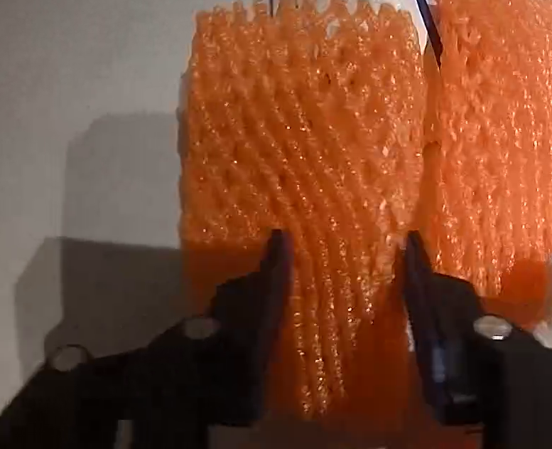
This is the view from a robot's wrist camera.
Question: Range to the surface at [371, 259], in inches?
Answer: That's 4.6 in.

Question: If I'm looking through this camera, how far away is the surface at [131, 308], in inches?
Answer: 6.0 in, roughly.

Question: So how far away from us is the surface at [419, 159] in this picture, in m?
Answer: Estimated at 0.123 m.

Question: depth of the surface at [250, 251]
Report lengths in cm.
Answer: 12.9 cm from the camera.

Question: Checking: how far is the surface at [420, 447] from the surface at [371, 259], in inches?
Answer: Looks like 2.7 in.

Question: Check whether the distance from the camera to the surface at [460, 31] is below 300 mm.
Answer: yes

